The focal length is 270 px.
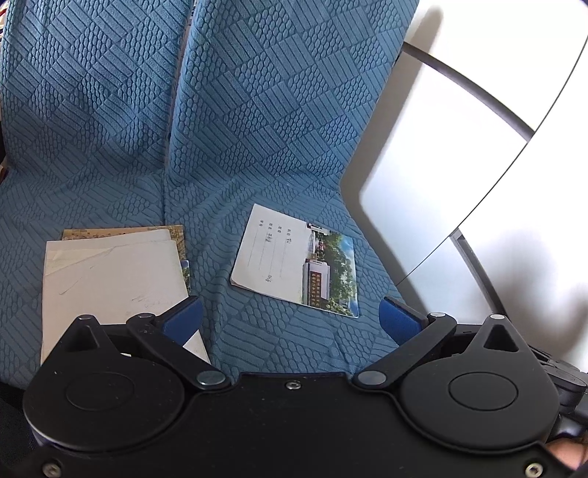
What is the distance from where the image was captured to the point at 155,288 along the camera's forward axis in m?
0.283

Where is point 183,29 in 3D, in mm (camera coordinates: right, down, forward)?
(-164, -313, 311)

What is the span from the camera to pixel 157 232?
1.102ft

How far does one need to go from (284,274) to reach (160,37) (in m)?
0.422

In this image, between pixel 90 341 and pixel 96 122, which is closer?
pixel 90 341

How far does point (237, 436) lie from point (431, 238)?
0.563 metres

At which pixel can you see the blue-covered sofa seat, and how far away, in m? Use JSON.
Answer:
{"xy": [287, 342], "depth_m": 0.346}

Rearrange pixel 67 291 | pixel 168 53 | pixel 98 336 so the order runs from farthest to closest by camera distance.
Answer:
pixel 168 53, pixel 67 291, pixel 98 336

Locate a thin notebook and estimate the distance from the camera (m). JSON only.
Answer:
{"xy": [296, 259], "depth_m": 0.445}

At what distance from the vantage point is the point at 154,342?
7.3 cm

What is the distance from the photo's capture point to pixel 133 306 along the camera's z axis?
258 mm

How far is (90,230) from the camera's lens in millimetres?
331

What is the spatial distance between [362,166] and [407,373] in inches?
26.13

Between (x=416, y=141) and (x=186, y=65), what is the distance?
467mm

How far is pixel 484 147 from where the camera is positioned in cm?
39.1

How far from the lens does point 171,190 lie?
0.454 meters

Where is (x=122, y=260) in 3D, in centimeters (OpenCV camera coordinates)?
(-20.3, 3.1, 28.8)

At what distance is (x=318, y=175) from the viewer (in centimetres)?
58.5

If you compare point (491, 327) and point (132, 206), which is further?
point (132, 206)
